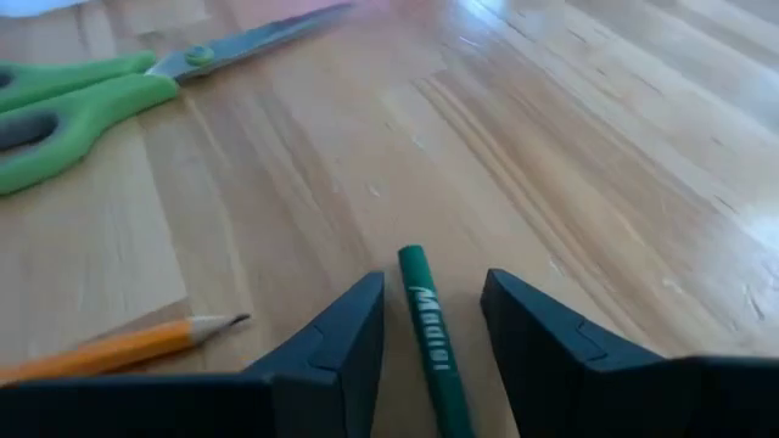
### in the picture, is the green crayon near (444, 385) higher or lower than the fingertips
Lower

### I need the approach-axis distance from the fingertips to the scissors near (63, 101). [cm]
4.1

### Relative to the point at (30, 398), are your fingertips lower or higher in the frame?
Higher

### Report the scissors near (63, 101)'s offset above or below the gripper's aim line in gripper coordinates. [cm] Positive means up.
4.7

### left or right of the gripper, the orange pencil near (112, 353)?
left

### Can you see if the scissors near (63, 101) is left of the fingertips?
Yes

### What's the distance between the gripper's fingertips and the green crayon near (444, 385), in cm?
2.6

